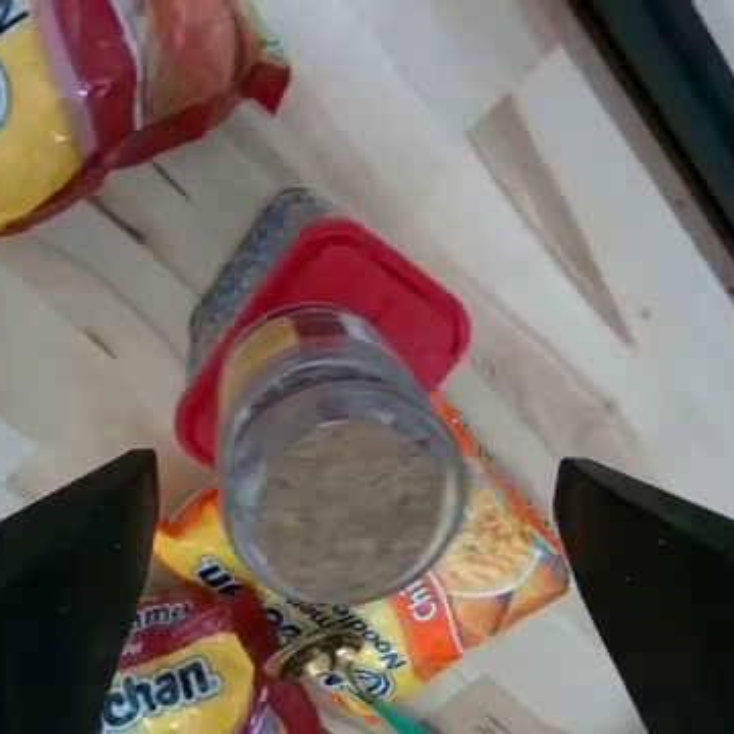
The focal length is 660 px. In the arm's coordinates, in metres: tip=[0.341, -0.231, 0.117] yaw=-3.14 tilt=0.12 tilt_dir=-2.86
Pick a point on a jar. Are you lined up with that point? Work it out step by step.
Jar: pixel (343, 469)
Where the gripper would land: (363, 481)
Offset right in the picture ≈ -0.005 m
Offset up in the picture ≈ 0.007 m
Picture right, in the arm's axes = (cos(yaw), sin(yaw)) = (cos(-3.14), sin(-3.14)) = (-1.000, -0.002)
Picture up, in the arm's axes = (-sin(yaw), cos(yaw)) = (0.002, -1.000)
Move = offset right × picture right + offset up × picture up = -0.005 × (-1.000, -0.002) + 0.007 × (0.002, -1.000) = (0.005, -0.007) m
Goal = tip + move = (0.341, -0.231) + (0.005, -0.007) = (0.346, -0.238) m
Length of the move = √(0.005² + (-0.007)²) = 0.009 m
Lined up (within 0.02 m)? 0.009 < 0.02, so yes
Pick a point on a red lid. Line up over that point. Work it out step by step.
Red lid: pixel (337, 268)
Where the gripper would land: (363, 481)
Offset right in the picture ≈ 0.003 m
Offset up in the picture ≈ 0.027 m
Picture right, in the arm's axes = (cos(yaw), sin(yaw)) = (cos(-3.14), sin(-3.14)) = (-1.000, -0.002)
Picture up, in the arm's axes = (-sin(yaw), cos(yaw)) = (0.002, -1.000)
Move = offset right × picture right + offset up × picture up = 0.003 × (-1.000, -0.002) + 0.027 × (0.002, -1.000) = (-0.003, -0.027) m
Goal = tip + move = (0.341, -0.231) + (-0.003, -0.027) = (0.338, -0.258) m
Length of the move = √((-0.003)² + (-0.027)²) = 0.027 m
Already lined up (within 0.02 m)? 0.027 ≥ 0.02, so no
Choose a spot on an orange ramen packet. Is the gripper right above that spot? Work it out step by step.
Orange ramen packet: pixel (496, 578)
Where the gripper would land: (363, 481)
Offset right in the picture ≈ 0.074 m
Offset up in the picture ≈ -0.097 m
Picture right, in the arm's axes = (cos(yaw), sin(yaw)) = (cos(-3.14), sin(-3.14)) = (-1.000, -0.002)
Picture up, in the arm's axes = (-sin(yaw), cos(yaw)) = (0.002, -1.000)
Move = offset right × picture right + offset up × picture up = 0.074 × (-1.000, -0.002) + (-0.097) × (0.002, -1.000) = (-0.074, 0.097) m
Goal = tip + move = (0.341, -0.231) + (-0.074, 0.097) = (0.267, -0.134) m
Length of the move = √((-0.074)² + 0.097²) = 0.122 m
Lined up (within 0.02 m)? 0.122 ≥ 0.02, so no
